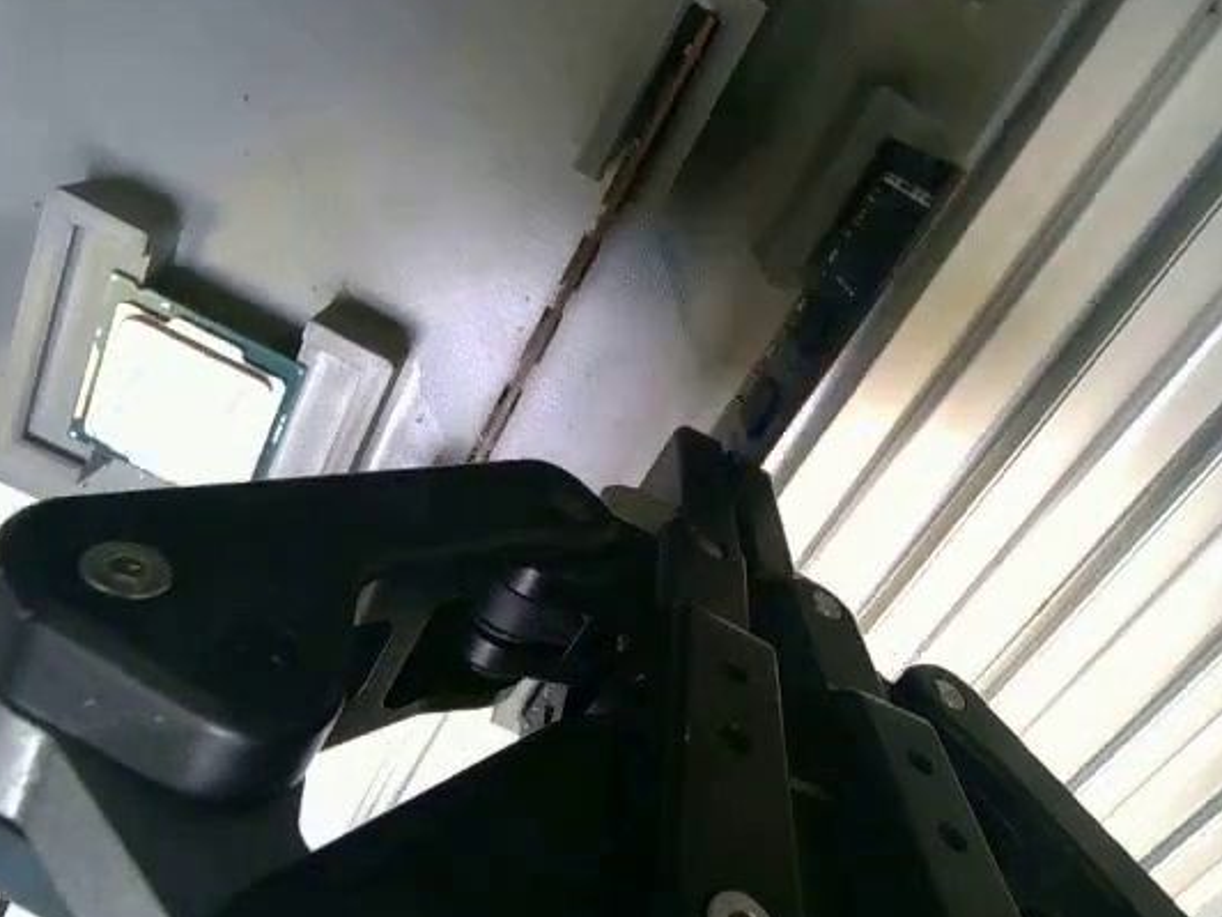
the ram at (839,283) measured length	5.5 centimeters
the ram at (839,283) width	1.1 centimeters
